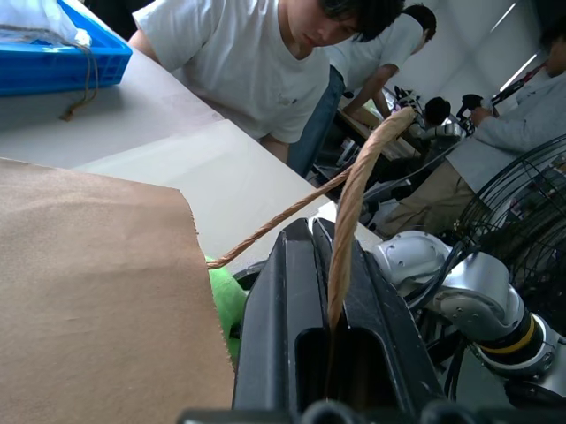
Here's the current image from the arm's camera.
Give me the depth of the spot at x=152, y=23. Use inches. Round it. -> From the lens, the spot at x=152, y=23 is about 26 inches away.
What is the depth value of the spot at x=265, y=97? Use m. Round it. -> The distance between the lens and the spot at x=265, y=97 is 0.86 metres.
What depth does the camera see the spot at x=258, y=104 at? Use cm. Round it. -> The spot at x=258, y=104 lies at roughly 86 centimetres from the camera.
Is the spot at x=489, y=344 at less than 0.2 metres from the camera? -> No.
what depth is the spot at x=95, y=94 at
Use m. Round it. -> The spot at x=95, y=94 has a depth from the camera of 0.44 metres.
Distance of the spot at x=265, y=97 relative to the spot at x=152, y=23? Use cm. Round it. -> The direct distance between the spot at x=152, y=23 and the spot at x=265, y=97 works out to 30 centimetres.
